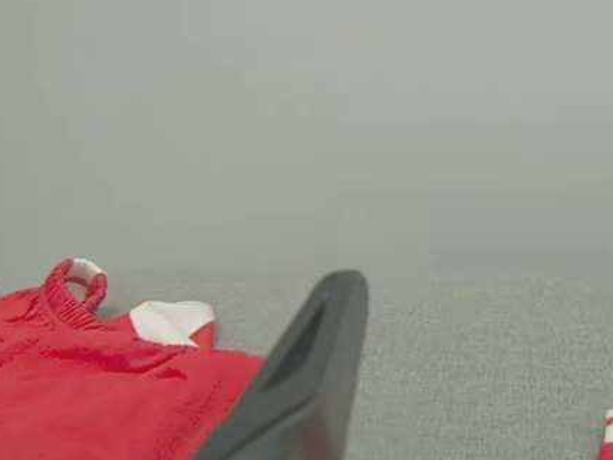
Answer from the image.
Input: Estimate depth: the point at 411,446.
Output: I'd say 29.0 cm.
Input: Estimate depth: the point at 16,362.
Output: I'd say 34.9 cm.
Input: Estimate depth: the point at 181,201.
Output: I'd say 83.8 cm.
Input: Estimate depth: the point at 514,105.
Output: I'd say 65.8 cm.
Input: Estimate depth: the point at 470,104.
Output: I'd say 67.4 cm.
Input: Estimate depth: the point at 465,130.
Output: I'd say 68.6 cm.
